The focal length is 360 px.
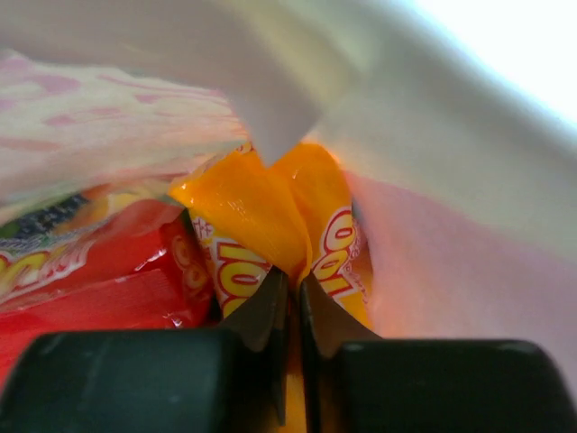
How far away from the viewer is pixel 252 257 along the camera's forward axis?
13.4 centimetres

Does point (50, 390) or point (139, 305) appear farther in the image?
point (139, 305)

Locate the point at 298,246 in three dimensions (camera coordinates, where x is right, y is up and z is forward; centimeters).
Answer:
(0.1, -0.9, 13.2)

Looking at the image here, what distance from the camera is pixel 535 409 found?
1.16 inches

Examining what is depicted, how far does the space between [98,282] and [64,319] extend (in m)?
0.02

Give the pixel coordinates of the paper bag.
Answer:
[433, 271]

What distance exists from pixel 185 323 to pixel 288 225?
51 mm

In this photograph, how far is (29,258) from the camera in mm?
122

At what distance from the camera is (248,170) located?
0.442ft

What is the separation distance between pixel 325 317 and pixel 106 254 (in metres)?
0.08

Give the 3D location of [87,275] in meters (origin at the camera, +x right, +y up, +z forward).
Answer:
(-0.068, -0.017, 0.115)

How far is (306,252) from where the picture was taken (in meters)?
0.13

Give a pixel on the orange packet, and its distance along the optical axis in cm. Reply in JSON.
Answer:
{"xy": [243, 216], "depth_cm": 12.9}

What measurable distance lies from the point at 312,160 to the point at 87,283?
9.2cm

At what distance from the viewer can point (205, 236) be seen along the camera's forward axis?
131 mm

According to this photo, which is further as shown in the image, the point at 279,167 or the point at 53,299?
the point at 279,167

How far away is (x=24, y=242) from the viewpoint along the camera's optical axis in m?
0.13

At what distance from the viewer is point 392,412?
0.097ft
